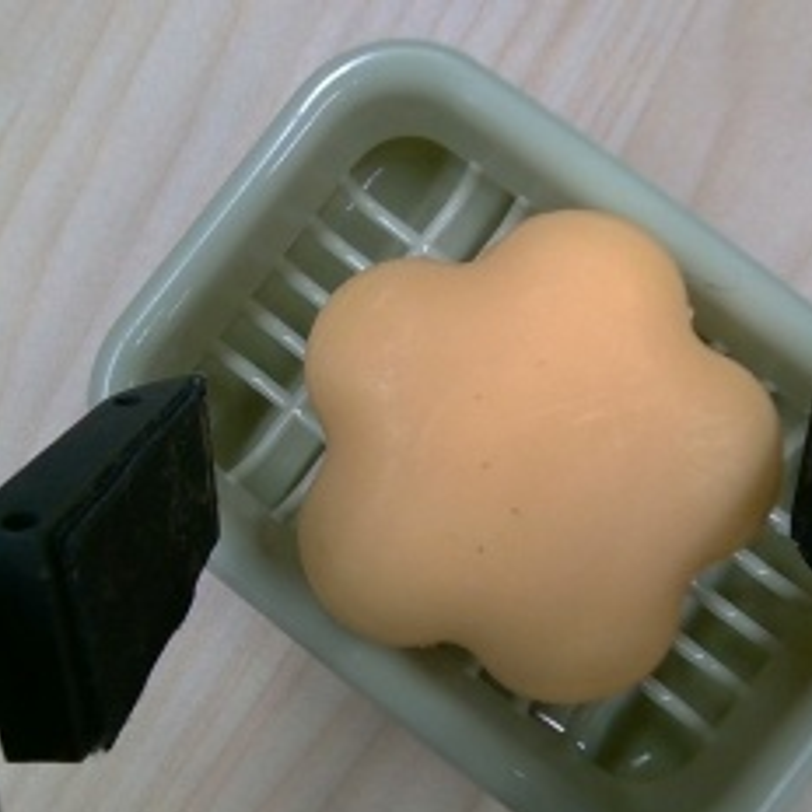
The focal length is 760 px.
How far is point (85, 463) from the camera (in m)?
0.08
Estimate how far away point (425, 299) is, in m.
0.09
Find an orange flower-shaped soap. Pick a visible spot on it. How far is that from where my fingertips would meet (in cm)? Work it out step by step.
Where the fingertips would meet: pixel (526, 434), depth ≈ 11.2 cm
Orange flower-shaped soap: pixel (547, 470), depth ≈ 8.5 cm
Forward = object depth - fingertip depth = 8.5 - 11.2 = -2.7 cm
Right of the fingertips ≈ 0.0 cm
Down from the fingertips ≈ 0.4 cm
Total distance = √(forward² + right² + down²) = √((-2.7)² + 0.0² + 0.4²) = 2.7 cm
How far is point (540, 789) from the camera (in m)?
0.11
